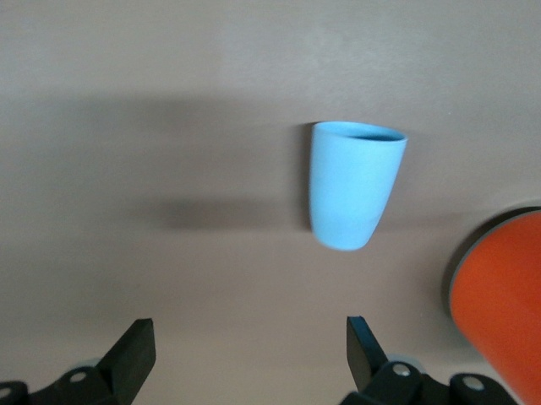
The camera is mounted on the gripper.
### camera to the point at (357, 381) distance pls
13.0 cm.

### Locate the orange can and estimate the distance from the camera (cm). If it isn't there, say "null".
(503, 300), 28.8 cm

